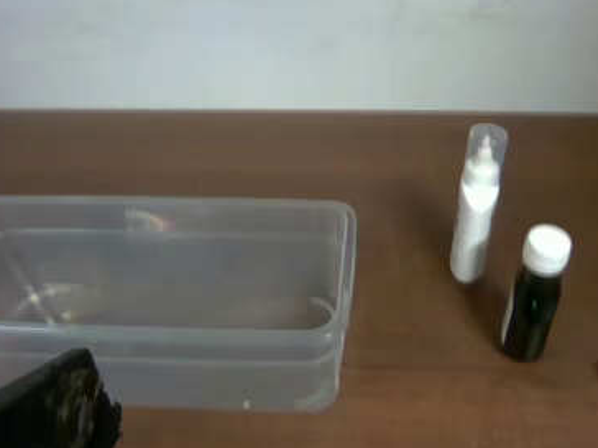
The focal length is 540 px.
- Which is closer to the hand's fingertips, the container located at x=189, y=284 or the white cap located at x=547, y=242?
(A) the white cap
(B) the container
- A
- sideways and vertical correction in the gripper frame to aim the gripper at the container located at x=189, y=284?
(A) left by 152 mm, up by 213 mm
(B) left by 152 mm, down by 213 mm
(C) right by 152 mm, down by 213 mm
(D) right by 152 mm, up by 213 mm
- B
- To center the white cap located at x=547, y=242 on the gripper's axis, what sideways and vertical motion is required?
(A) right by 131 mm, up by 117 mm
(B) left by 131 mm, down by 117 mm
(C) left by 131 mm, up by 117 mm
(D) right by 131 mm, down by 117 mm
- D
